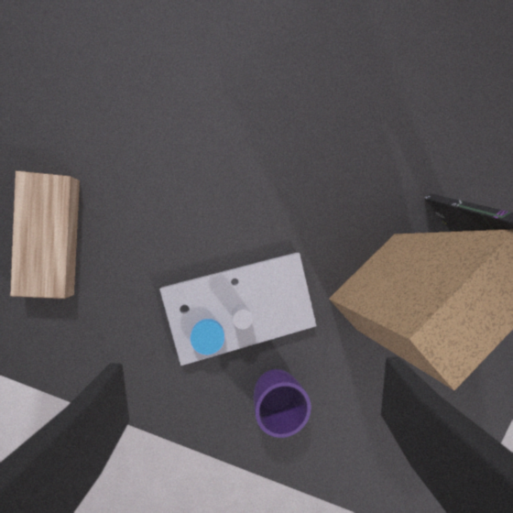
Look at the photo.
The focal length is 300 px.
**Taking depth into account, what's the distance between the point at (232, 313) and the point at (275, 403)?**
112mm

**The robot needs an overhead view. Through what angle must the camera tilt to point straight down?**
9 degrees

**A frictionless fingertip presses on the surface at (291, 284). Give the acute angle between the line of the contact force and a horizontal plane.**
90 degrees

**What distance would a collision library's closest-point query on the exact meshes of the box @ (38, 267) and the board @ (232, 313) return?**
80mm

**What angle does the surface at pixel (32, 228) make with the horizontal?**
0 degrees

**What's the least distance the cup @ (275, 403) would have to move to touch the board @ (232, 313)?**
33mm

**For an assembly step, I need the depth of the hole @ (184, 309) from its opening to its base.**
9mm

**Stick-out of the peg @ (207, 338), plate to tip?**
10mm

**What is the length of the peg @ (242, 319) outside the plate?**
24mm

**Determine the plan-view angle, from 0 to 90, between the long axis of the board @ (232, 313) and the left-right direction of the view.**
14 degrees

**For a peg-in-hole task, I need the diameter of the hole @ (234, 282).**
8mm

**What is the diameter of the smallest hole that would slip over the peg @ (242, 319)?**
18mm

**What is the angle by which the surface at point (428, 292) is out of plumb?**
0 degrees

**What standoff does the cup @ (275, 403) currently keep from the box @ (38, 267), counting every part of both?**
196mm

